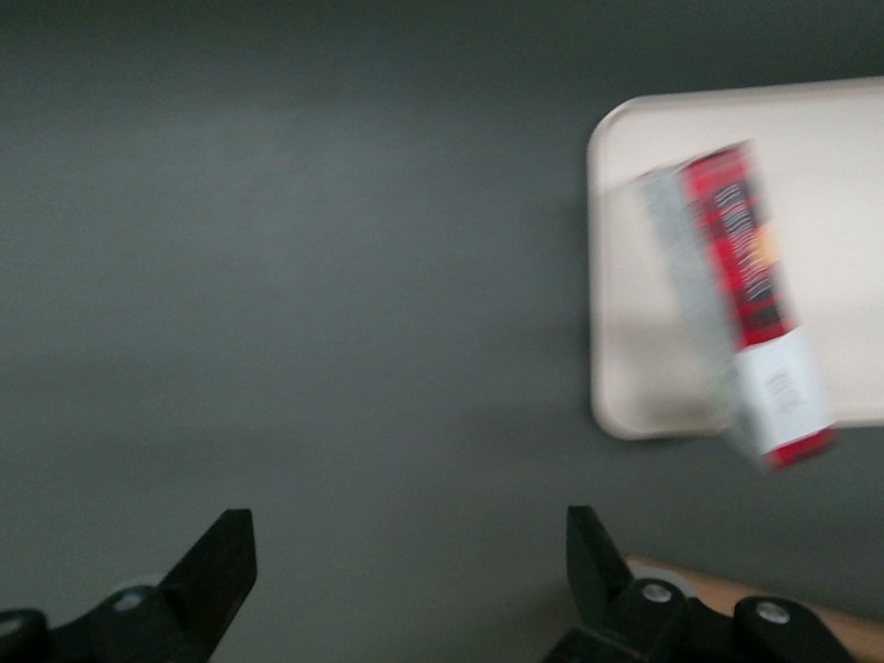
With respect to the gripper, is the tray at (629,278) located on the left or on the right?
Right.

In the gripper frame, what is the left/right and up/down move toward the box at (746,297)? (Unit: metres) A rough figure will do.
0.20 metres to the right and 0.05 metres up.

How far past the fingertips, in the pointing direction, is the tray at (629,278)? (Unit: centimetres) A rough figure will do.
28 centimetres.

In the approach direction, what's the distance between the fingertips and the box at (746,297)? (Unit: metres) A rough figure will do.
0.17 metres.

